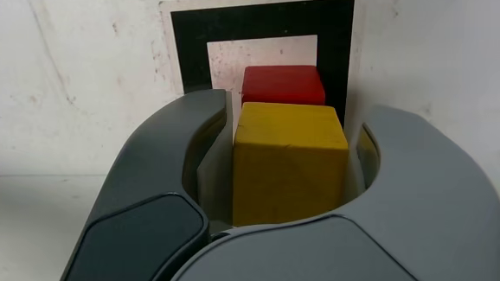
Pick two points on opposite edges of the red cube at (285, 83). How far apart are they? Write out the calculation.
Real size ≈ 3.9 cm
Opposite edges: (243, 82), (322, 85)
Size in the image = sqrt((322 - 243)^2 + (85 - 82)^2) = 79 px
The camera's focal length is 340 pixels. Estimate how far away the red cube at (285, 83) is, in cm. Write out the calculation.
Distance = focal length * real size / size in the image = 340 * 3.9 / 79 = 16.8 cm
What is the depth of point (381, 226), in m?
0.06
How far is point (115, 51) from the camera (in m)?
0.20
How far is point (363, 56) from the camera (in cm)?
18.8
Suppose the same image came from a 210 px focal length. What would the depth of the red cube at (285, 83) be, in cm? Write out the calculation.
Distance = focal length * real size / size in the image = 210 * 3.9 / 79 = 10.4 cm
